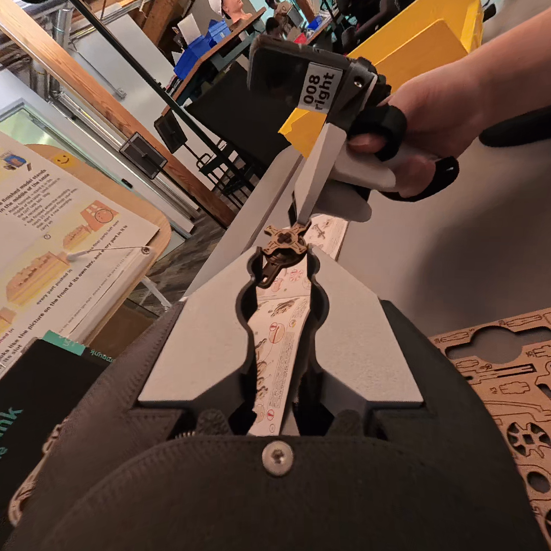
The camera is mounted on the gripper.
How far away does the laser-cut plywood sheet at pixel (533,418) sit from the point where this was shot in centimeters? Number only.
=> 12.9
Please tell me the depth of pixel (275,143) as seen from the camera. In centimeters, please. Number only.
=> 100.9
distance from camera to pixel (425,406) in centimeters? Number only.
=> 6.1
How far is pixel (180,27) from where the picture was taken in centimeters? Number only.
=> 184.5
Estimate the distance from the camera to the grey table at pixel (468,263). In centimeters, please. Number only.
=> 20.4
